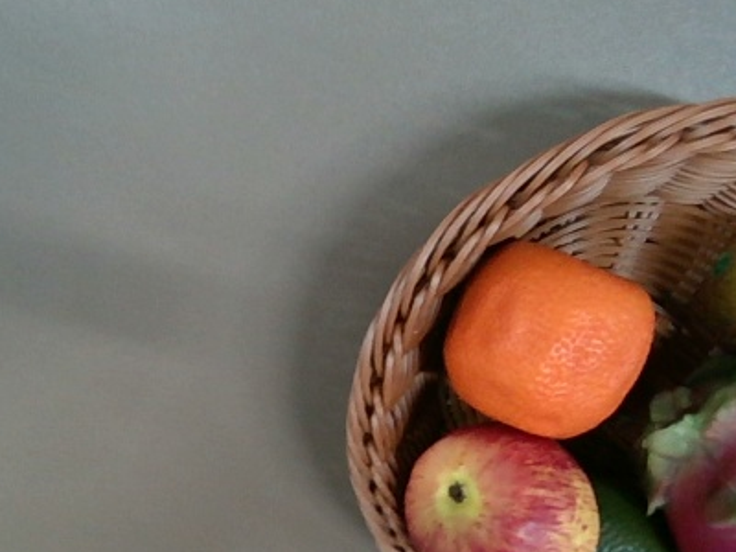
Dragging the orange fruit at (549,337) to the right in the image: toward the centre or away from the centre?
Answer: away from the centre
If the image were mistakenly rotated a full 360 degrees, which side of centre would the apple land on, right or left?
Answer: right
